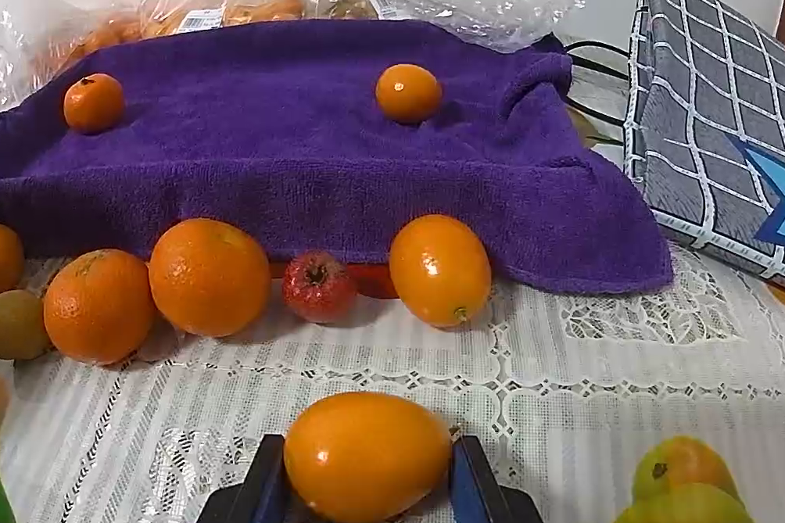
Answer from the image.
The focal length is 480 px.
If the small red fruit @ [317, 287] tows the oval orange fruit @ [439, 268] behind it, which way is the pair heading in the image, left or right?
left
From the camera's view, which side of the small red fruit @ [317, 287] should I push, left or right, to slide it away from the oval orange fruit @ [439, 268]?
right
